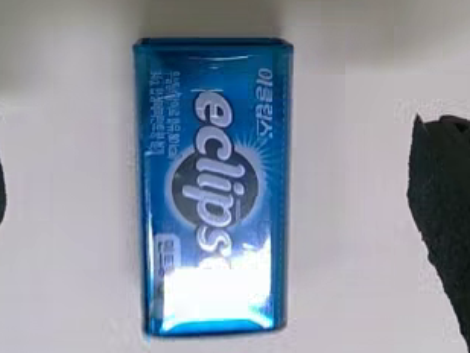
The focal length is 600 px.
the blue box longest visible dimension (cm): 7.7
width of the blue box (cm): 3.7
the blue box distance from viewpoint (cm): 14.7
